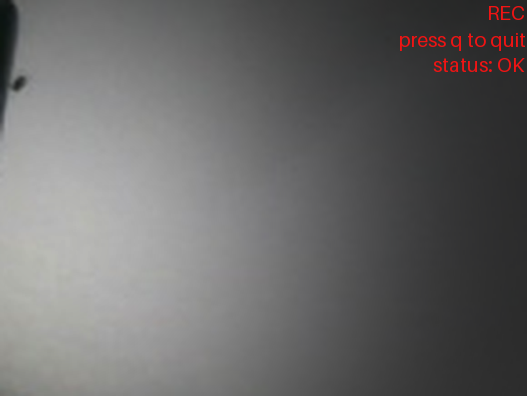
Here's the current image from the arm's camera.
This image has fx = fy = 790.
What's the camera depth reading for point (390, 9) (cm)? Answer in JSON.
{"result_cm": 13.8}
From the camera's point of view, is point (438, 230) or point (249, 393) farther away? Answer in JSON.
{"result": "point (249, 393)"}
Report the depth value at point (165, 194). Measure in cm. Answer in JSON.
{"result_cm": 17.6}
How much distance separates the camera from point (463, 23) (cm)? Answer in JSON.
{"result_cm": 13.5}
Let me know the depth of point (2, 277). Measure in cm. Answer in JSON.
{"result_cm": 20.4}
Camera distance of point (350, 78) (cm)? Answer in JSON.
{"result_cm": 14.8}
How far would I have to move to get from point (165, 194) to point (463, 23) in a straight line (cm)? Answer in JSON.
{"result_cm": 7.4}
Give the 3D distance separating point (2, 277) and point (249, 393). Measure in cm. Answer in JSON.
{"result_cm": 6.5}
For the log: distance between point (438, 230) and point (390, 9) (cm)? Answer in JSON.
{"result_cm": 4.9}
